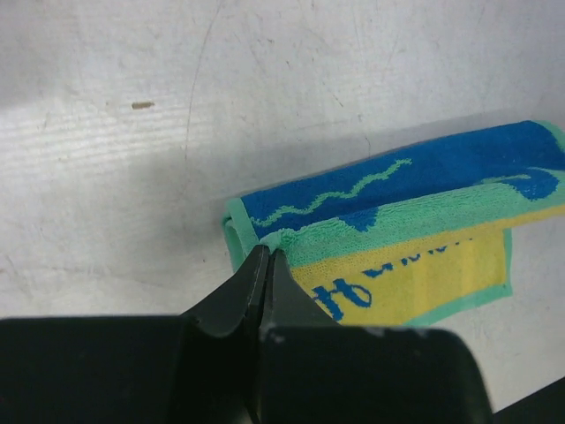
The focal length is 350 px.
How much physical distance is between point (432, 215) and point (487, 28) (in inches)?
7.76

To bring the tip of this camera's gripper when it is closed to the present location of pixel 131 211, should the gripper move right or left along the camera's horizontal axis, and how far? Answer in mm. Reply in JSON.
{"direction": "left", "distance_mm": 86}

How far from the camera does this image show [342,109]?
0.246m

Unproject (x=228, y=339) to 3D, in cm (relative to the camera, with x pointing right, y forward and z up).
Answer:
(-0.6, 4.2, -1.5)

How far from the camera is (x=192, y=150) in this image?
0.218 m

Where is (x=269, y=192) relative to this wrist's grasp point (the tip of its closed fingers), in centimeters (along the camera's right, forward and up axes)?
(-0.2, 8.3, 3.3)

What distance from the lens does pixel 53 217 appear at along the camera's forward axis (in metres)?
0.199

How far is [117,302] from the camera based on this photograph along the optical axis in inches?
8.57

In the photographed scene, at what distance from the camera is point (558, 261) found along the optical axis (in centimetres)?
34.7

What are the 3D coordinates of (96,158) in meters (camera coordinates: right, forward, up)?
(-0.107, 0.201, 0.033)

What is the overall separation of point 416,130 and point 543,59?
145 mm

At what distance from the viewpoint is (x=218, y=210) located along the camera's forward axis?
0.229 metres

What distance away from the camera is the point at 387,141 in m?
0.261

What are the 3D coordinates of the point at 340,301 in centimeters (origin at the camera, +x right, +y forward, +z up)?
(4.6, 26.6, -6.6)

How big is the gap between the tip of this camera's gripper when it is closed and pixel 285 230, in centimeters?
1.3

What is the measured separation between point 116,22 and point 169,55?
0.104 feet

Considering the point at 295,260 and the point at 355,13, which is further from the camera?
the point at 355,13

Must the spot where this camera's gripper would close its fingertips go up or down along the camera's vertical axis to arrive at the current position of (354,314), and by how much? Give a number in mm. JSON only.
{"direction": "down", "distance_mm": 60}

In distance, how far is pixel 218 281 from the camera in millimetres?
237

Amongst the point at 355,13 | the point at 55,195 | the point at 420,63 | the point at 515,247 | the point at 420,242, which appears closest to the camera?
the point at 420,242

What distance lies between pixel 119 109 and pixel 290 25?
0.120 m

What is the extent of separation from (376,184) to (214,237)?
0.387 ft

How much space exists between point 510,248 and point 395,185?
15.8 centimetres

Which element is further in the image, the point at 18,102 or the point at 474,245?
the point at 474,245

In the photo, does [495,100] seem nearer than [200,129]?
No

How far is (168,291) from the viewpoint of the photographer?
22.7 cm

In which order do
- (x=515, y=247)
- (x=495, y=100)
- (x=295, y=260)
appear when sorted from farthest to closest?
1. (x=515, y=247)
2. (x=495, y=100)
3. (x=295, y=260)
